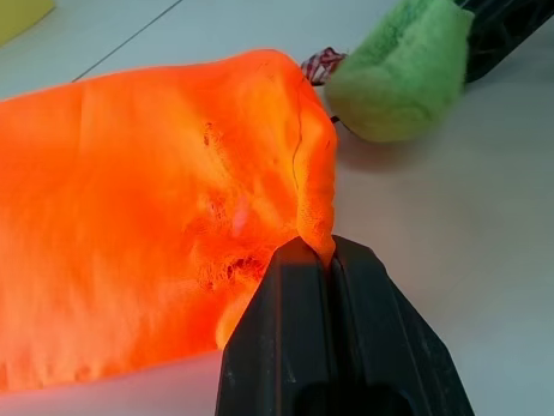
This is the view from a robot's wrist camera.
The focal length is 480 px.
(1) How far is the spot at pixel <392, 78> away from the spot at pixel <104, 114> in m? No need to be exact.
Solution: Approximately 0.09 metres.
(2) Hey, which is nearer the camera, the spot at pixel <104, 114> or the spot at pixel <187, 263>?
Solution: The spot at pixel <187, 263>.
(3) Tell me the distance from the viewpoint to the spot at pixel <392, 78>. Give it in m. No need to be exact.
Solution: Approximately 0.14 metres.
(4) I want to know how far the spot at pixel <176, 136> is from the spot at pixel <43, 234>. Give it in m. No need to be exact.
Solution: Approximately 0.05 metres.
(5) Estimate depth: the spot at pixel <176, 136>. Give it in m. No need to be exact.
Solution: Approximately 0.14 metres.
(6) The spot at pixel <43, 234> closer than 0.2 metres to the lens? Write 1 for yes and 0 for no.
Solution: 1
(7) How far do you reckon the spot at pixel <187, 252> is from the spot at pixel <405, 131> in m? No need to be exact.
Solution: Approximately 0.07 metres.
